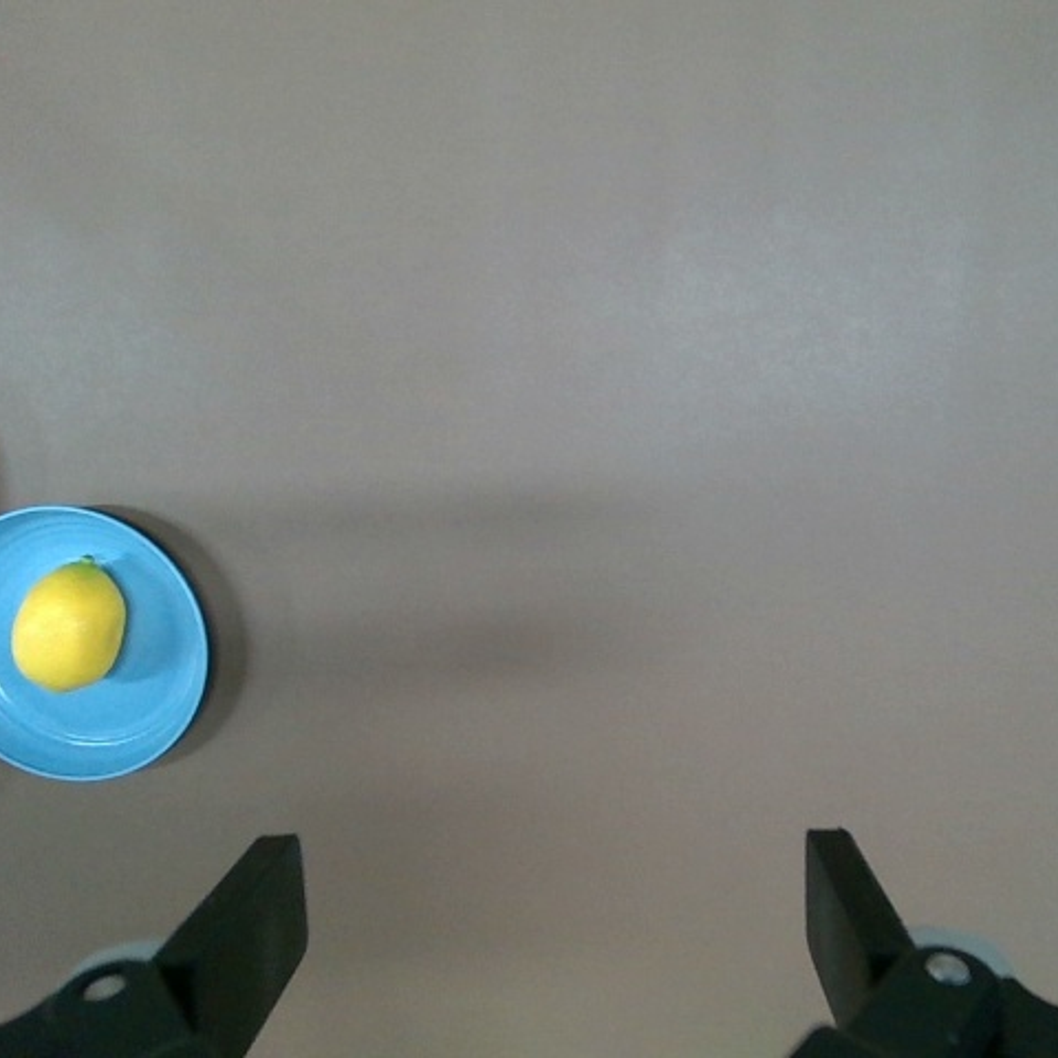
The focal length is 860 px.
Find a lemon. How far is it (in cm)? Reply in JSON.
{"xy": [67, 633], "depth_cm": 54.8}
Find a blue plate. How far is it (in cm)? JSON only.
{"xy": [106, 728], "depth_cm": 61.1}
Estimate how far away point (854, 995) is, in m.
0.118
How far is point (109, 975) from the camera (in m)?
0.105
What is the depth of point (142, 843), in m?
0.637
